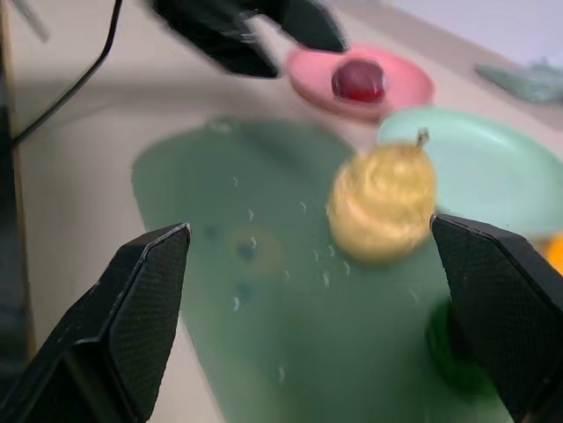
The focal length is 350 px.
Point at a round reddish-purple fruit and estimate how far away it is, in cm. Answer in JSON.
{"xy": [358, 79], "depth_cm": 38.6}
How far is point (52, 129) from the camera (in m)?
0.314
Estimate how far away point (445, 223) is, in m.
0.092
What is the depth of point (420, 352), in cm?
20.2
